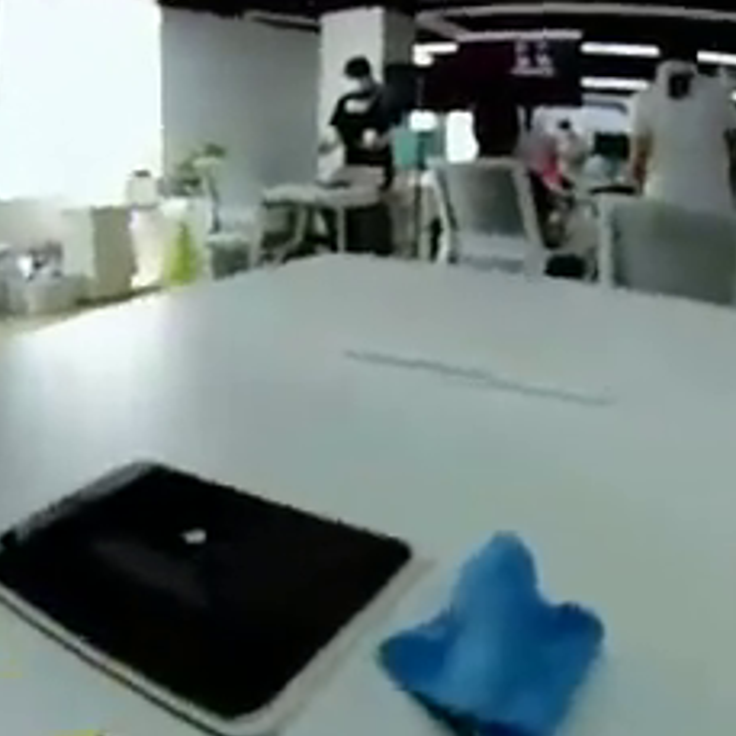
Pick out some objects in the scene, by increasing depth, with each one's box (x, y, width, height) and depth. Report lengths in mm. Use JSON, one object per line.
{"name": "white office chair", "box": [437, 161, 113, 115], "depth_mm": 2365}
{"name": "black computer monitor", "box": [421, 35, 161, 77], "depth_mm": 2713}
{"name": "white office chair", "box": [206, 161, 61, 115], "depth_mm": 3700}
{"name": "green potted plant", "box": [161, 141, 64, 58], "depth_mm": 3945}

